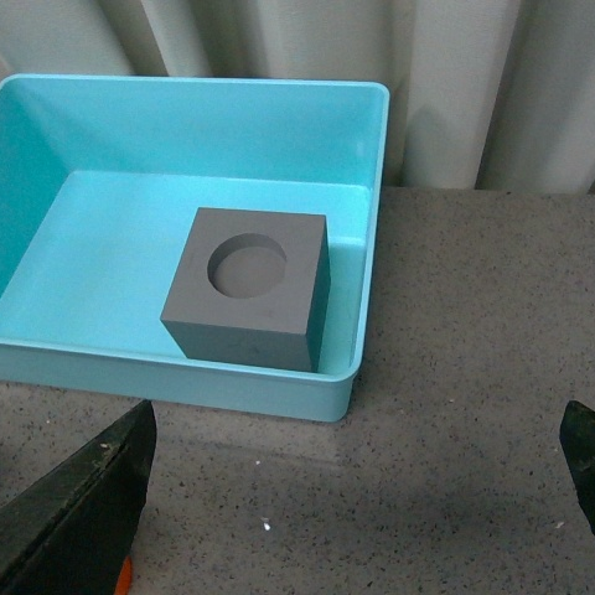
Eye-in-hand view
**Question:** Scanning sideways across the image, starting from which edge, left or right, would the blue box at (x=52, y=220) turn up later?
**Answer:** right

**Question:** To push the cube at (x=248, y=296) toward the gripper, which side of it should your hand go on, left or right, as seen from the camera?
**Answer:** left

